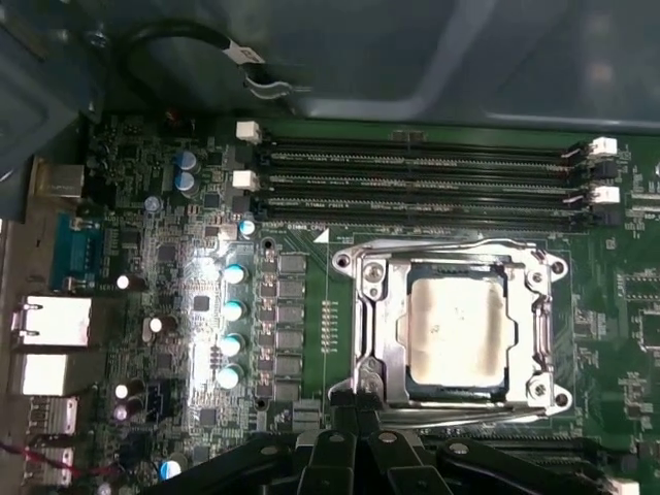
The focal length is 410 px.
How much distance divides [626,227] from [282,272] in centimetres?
15.7

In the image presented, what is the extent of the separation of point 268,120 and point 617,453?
0.198 meters

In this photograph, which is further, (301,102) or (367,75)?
(301,102)

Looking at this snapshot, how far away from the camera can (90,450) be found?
160mm

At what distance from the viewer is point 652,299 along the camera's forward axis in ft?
0.594

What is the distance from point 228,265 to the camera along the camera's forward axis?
0.176m

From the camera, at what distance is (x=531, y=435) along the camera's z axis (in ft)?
0.564

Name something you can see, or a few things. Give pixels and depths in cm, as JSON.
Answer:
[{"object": "cpu", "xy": [459, 328], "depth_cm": 16.8}, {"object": "metal-framed motherboard socket", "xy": [368, 310], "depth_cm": 17.1}]

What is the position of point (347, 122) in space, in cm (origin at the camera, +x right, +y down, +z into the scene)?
(0.8, -5.9, 18.5)

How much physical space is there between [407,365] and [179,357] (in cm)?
9.5

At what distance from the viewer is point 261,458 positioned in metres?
0.101

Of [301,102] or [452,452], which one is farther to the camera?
[301,102]

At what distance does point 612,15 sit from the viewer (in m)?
0.116

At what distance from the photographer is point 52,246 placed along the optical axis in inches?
6.26

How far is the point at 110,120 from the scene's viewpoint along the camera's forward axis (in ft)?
0.595

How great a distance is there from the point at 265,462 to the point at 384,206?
11.5 centimetres

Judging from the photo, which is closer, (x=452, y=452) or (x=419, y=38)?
(x=452, y=452)

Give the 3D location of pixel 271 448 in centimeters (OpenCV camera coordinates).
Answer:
(-1.5, 5.1, 10.5)
